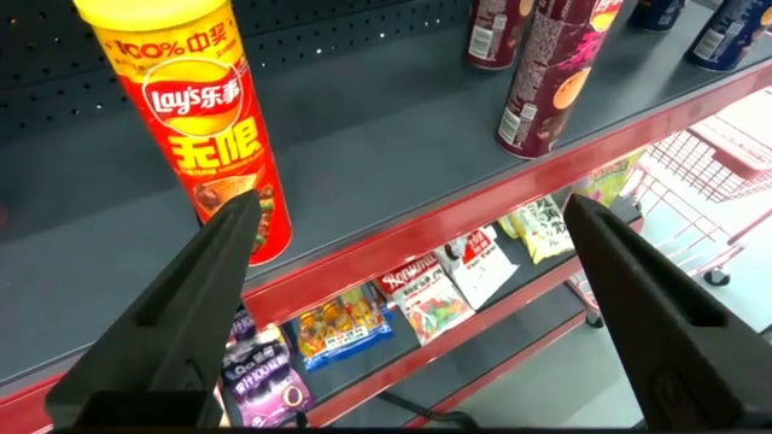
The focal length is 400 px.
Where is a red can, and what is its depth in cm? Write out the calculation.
Pixel: (212, 121)
Edge pixels: (156, 140), (252, 83)
Span in the image = √((252 - 156)² + (140 - 83)²) = 112 px
Real span ≈ 6.5 cm
Depth = focal length · real span / span in the image = 400 · 6.5 / 112 = 23.2 cm
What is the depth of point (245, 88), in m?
0.225
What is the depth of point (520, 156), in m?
0.421
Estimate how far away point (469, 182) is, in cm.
39.5
